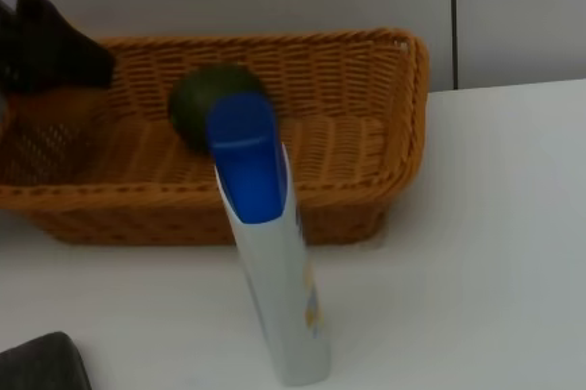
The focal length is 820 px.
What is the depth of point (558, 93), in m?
0.645
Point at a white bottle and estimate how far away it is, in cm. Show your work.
Position in the image: (251, 165)
Endpoints: (238, 246), (300, 232)
Size in pixels = √((300 - 238)² + (246 - 232)²) = 64 px
Actual size ≈ 3.0 cm
Distance from the camera = focal length · actual size / size in pixels = 820 · 3.0 / 64 = 38.4 cm
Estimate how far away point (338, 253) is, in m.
0.540
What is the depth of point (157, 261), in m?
0.546
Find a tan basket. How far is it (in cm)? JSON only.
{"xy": [111, 199], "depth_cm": 49.4}
